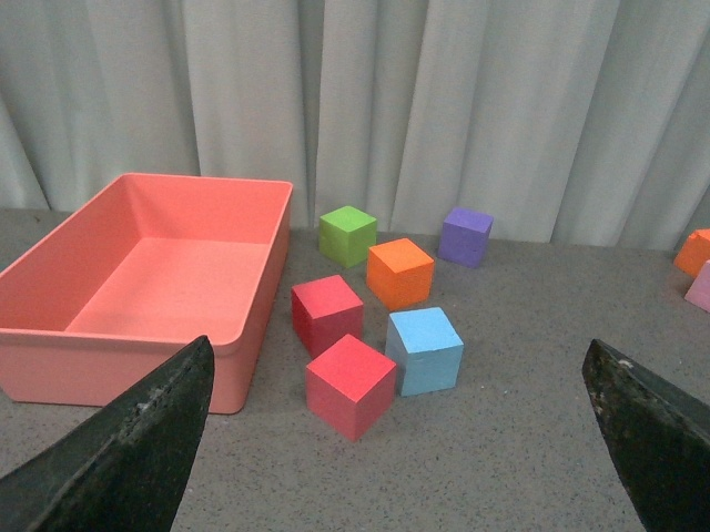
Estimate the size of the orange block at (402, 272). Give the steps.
Actual size ≈ 8.9 cm
Opposite edges: (368, 282), (433, 264)
Apparent size = √((433 - 368)² + (282 - 264)²) = 67 px
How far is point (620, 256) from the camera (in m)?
0.708
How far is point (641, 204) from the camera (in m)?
0.701
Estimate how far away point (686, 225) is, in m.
0.708
